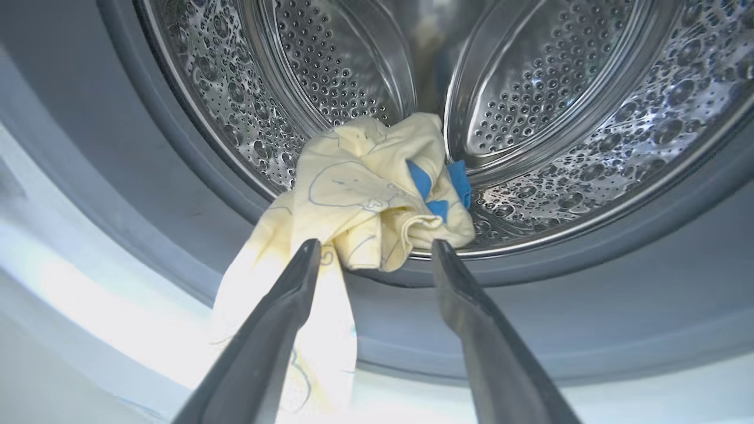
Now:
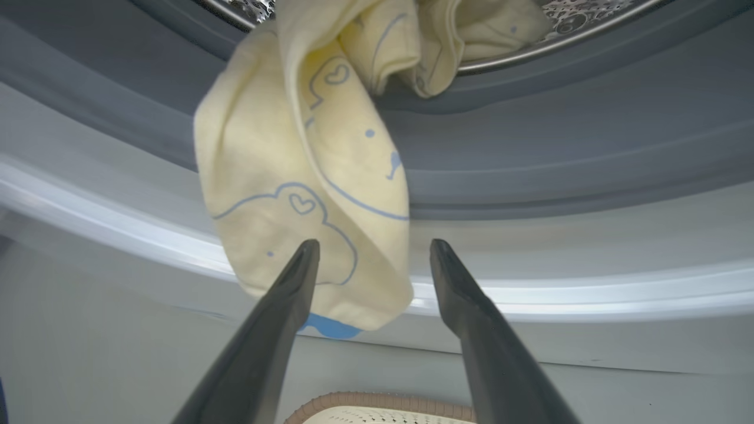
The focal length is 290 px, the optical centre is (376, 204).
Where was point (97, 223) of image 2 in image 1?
[91, 317]
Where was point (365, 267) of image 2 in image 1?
[318, 399]
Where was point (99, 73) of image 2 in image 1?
[168, 228]
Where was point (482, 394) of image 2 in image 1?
on the gripper
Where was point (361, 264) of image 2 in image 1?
[312, 398]
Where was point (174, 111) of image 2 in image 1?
[209, 259]
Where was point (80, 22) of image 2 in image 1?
[162, 186]
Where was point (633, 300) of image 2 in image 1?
out of view
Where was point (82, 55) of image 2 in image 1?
[160, 214]
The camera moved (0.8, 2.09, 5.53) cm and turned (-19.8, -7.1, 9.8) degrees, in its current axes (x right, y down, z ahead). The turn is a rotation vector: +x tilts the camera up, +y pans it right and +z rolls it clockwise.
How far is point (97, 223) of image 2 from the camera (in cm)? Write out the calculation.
In image 1: (91, 317)
Lens distortion: too large to triangulate
Depth ≈ 14.8 cm
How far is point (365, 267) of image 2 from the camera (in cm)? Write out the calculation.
In image 1: (318, 399)
Lens distortion: small
Without the rotation = (318, 399) rotated by (19.8, 7.1, -9.8) degrees = (381, 279)
Shift in x = 381 - 365 = 16 px
Pixels from centre = 381 - 376 = 5 px
Depth = (focal length · move right - pixels from centre · move ahead) / shift = (290 · 0.8 - 5 · 5.53) / 16 = (232 - 27.65) / 16 = 204.35 / 16 = 12.8 cm
